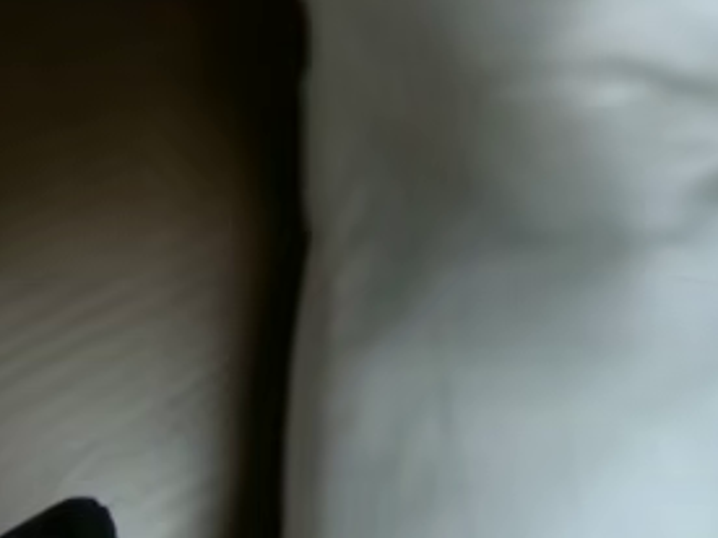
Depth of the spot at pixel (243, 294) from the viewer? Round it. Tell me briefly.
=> Looks like 0.17 meters.
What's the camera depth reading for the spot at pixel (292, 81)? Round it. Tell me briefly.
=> That's 0.16 meters.
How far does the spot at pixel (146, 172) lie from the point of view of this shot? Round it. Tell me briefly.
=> Close to 0.16 meters.
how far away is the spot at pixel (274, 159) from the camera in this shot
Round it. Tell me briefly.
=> It's roughly 0.16 meters from the lens.
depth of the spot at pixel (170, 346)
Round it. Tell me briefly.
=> Close to 0.16 meters.
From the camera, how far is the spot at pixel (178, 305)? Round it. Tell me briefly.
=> About 0.16 meters.
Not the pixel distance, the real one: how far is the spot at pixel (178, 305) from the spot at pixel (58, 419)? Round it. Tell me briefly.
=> 0.03 meters or so.
